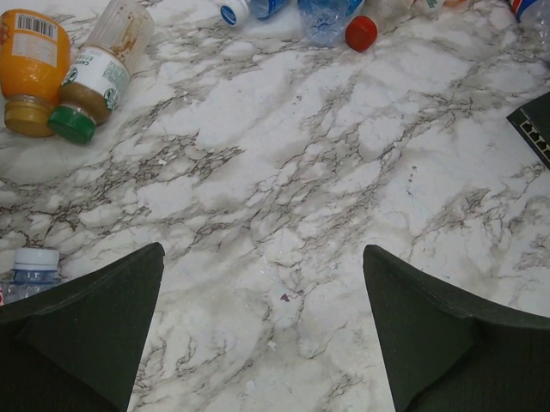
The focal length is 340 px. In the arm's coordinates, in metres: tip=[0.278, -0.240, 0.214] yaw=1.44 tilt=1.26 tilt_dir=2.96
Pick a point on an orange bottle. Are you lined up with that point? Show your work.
Orange bottle: pixel (35, 45)
Going straight down, the gripper lands at: (240, 303)
Error right in the image: about -0.213 m
Error up in the image: about 0.235 m
Image right, in the arm's axes = (cos(yaw), sin(yaw)) = (cos(1.44), sin(1.44)) = (0.130, 0.991)
Image up, in the arm's axes = (-sin(yaw), cos(yaw)) = (-0.991, 0.130)
Move = error right * image right + error up * image up = -0.213 * (0.130, 0.991) + 0.235 * (-0.991, 0.130) = (-0.261, -0.181) m
Goal = tip + move = (0.278, -0.240) + (-0.261, -0.181) = (0.017, -0.421) m
Distance to move = sqrt((-0.261)^2 + (-0.181)^2) = 0.318 m
Lined up (within 0.02 m)? 0.318 >= 0.02, so no
